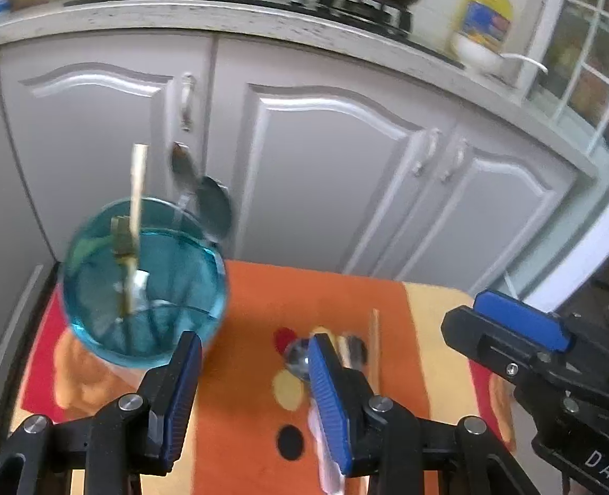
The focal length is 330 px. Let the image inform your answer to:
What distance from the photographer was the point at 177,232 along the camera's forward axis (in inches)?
9.50

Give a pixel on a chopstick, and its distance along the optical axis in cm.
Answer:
(374, 348), 35.5 cm

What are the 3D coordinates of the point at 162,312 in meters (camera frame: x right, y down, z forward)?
(-0.102, 0.047, 0.219)

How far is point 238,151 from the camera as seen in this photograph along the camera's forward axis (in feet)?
1.89

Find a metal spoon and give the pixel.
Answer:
(300,361)

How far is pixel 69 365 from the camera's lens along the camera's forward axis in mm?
243

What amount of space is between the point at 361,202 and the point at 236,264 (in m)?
0.37

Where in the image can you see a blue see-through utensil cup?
(144, 284)

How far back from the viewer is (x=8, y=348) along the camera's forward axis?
1.704ft

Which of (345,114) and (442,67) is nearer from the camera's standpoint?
(442,67)

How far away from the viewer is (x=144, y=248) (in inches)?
9.50

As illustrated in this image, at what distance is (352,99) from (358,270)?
463 mm

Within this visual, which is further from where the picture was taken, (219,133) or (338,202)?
(338,202)

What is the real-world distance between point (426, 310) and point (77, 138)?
2.232 ft

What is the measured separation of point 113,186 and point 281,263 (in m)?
0.44

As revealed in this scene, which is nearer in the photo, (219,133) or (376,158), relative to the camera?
(219,133)

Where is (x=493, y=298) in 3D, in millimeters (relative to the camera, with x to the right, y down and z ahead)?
(103, 25, 153)

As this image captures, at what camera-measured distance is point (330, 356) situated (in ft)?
0.33

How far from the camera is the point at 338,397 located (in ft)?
0.27

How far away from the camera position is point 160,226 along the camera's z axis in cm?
23.9
